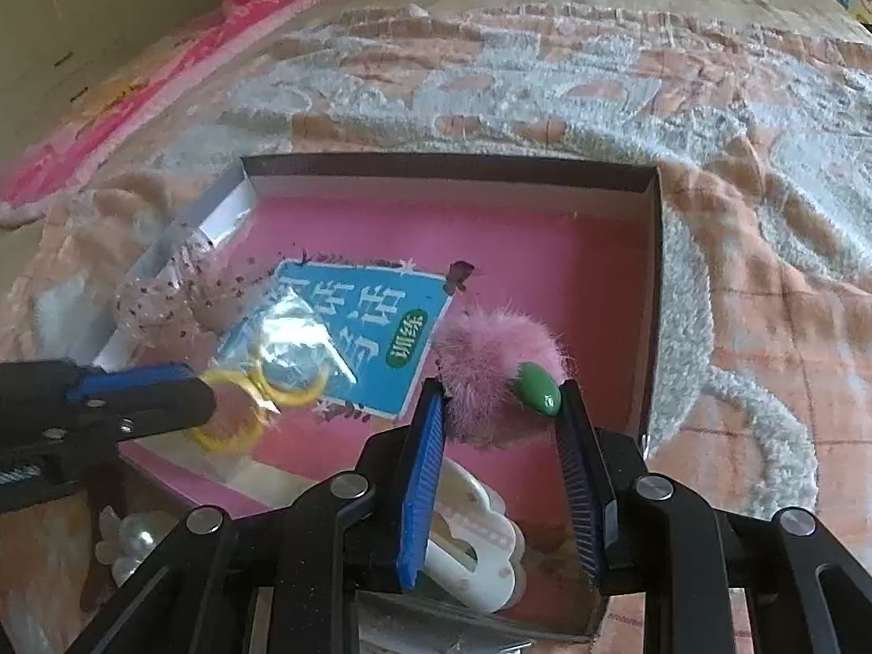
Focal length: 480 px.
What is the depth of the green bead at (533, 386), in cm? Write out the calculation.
True size ≈ 1.3 cm
Edges: (517, 370), (558, 411)
Apparent size = sqrt((558 - 517)^2 + (411 - 370)^2) = 58 px
Distance from the camera = focal length * true size / apparent size = 480 * 1.3 / 58 = 10.8 cm
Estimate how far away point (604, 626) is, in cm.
13.2
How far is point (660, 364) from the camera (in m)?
0.203
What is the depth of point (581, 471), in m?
0.086
